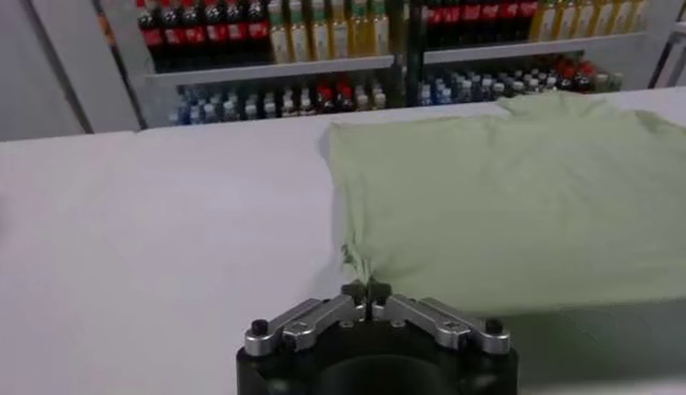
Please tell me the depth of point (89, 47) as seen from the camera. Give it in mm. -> 1740 mm
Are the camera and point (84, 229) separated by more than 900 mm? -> no
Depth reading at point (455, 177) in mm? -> 468 mm
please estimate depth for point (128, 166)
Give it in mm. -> 541 mm
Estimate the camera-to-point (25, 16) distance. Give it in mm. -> 1629 mm
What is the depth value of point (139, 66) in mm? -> 1218 mm
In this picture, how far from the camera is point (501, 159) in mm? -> 496 mm
